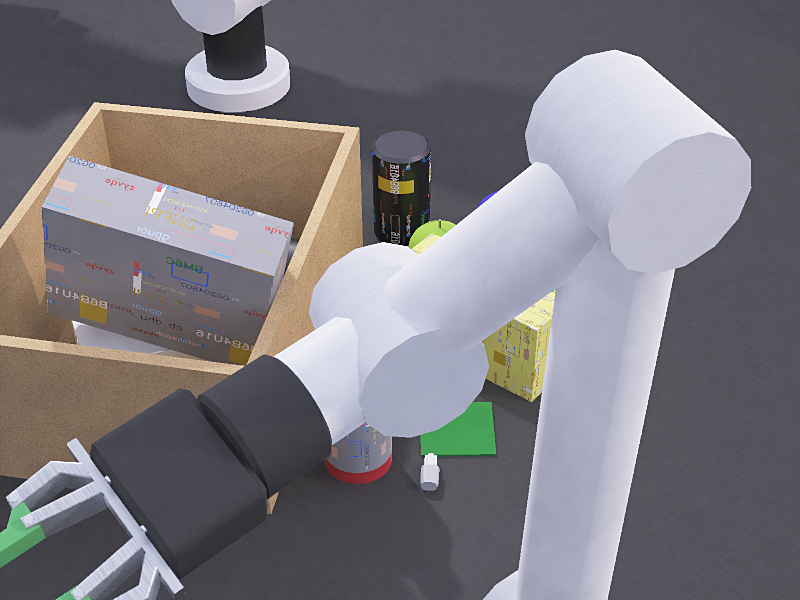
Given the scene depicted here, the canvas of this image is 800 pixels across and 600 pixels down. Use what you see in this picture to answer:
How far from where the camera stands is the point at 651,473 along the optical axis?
119.0cm

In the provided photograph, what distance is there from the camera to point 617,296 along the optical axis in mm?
636

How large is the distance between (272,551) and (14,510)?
0.49m

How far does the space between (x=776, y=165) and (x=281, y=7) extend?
79.8 centimetres

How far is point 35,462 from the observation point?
117.2cm

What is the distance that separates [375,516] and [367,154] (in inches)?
23.94

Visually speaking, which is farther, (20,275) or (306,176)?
(306,176)

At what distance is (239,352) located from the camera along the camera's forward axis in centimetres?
117.8

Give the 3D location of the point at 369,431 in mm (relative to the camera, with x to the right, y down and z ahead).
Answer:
(-28, 119, 1142)

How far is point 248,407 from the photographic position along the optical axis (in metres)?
0.66

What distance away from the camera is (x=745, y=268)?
4.697 feet

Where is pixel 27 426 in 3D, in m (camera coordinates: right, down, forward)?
(-0.337, 0.115, 1.141)

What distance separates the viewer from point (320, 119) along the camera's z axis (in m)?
1.69

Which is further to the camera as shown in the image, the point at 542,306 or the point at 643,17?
the point at 643,17

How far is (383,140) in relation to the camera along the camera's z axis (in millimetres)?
1419

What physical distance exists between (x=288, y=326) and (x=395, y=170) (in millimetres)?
323

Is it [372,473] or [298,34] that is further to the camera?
[298,34]

